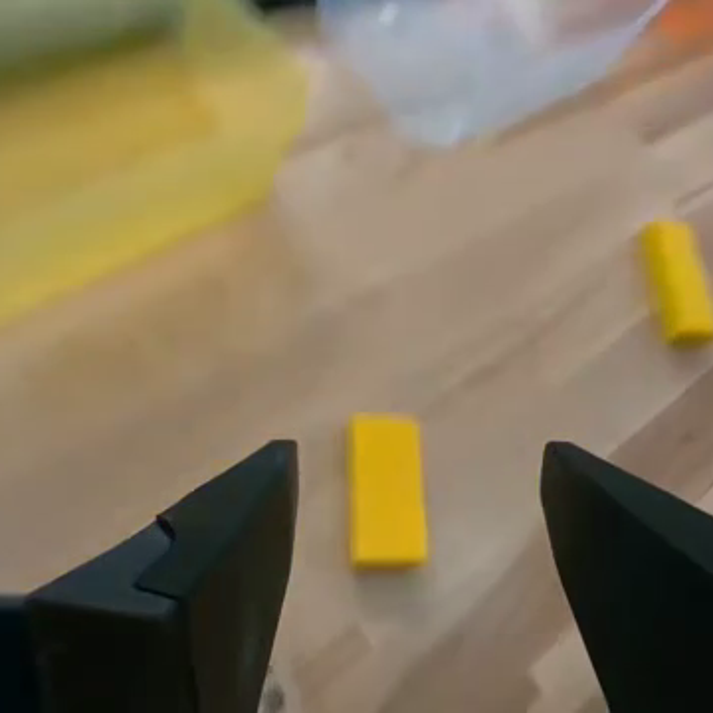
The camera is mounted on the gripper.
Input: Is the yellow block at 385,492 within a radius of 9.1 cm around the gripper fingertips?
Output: no
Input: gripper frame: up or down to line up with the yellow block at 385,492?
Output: down
